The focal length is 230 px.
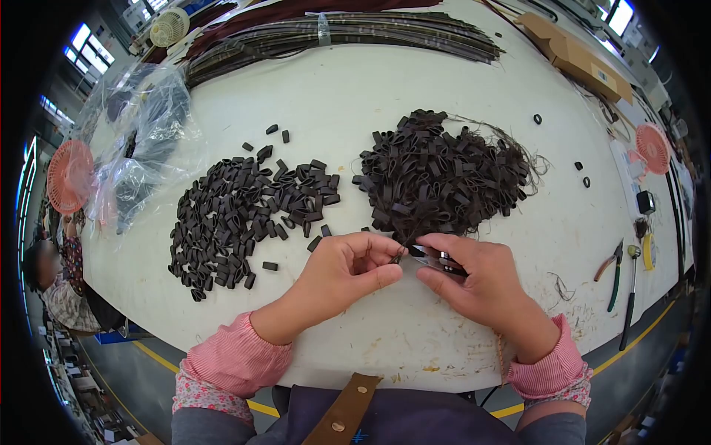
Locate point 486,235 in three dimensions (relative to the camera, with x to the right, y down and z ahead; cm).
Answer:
(16.3, 0.7, 27.7)

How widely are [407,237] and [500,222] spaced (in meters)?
0.152

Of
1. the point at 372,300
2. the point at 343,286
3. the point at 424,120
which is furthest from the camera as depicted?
the point at 424,120

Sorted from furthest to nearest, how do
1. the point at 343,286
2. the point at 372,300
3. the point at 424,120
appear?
the point at 424,120 > the point at 372,300 > the point at 343,286

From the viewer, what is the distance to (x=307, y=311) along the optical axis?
0.194m

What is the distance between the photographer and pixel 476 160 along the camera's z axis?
0.261 m

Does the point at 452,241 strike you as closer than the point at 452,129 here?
Yes

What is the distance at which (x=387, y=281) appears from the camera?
0.704 feet

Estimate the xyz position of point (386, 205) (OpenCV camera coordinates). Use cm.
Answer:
(2.4, -3.0, 26.4)

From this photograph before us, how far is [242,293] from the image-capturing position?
0.276 metres

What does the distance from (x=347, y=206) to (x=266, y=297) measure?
0.540 feet

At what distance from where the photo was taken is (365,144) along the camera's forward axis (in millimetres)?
315

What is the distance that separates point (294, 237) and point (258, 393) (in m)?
0.272

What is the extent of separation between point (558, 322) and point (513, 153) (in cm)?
25.7

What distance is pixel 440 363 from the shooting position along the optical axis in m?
0.243

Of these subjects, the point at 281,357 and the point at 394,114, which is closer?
the point at 281,357

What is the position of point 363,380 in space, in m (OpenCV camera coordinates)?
(-0.003, 0.166, 0.214)

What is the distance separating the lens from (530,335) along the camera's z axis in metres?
0.174

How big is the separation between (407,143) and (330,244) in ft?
0.567

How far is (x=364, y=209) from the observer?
0.951 feet

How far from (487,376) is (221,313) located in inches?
15.33

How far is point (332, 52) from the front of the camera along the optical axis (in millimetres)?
382

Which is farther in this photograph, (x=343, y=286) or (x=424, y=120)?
(x=424, y=120)
